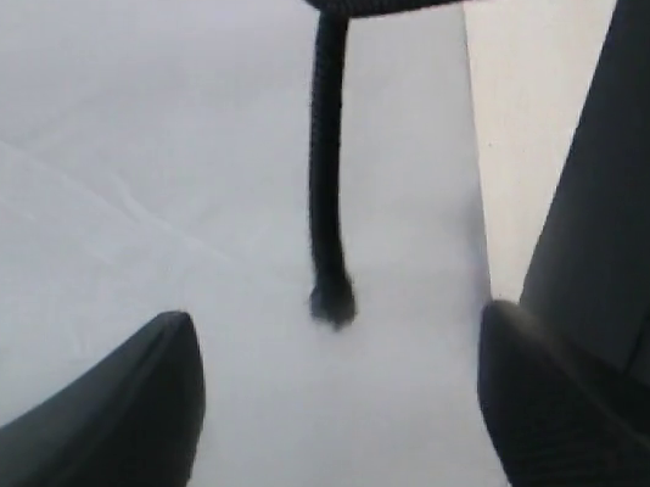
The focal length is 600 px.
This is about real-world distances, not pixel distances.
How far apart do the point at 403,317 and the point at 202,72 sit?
0.688ft

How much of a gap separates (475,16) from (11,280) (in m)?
0.34

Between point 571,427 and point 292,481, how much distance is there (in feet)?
0.98

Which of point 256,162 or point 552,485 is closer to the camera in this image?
point 552,485

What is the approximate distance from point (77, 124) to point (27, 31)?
73 millimetres

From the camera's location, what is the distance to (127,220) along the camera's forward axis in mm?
369

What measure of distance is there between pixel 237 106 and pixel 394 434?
9.10 inches

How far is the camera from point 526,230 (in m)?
0.34

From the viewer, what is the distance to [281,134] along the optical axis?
398 millimetres

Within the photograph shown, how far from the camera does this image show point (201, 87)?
0.40 meters

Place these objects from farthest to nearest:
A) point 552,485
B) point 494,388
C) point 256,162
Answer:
point 256,162
point 494,388
point 552,485

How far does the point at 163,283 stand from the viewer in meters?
0.36

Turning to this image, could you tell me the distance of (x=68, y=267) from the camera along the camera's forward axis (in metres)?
0.36

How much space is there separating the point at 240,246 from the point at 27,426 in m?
0.30

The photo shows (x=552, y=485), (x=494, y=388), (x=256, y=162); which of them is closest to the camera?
(x=552, y=485)

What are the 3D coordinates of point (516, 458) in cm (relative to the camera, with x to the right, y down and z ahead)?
(3.2, 3.5, 10.1)

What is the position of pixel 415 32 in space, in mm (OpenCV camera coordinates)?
(67, -155, 434)

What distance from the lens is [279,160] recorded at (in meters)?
0.39

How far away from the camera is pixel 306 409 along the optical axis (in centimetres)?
35.9

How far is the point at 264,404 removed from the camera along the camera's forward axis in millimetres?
356

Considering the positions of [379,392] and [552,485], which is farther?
[379,392]

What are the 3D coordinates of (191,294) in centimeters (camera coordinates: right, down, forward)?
(-8.0, 3.0, 36.4)

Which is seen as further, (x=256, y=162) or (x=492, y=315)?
(x=256, y=162)
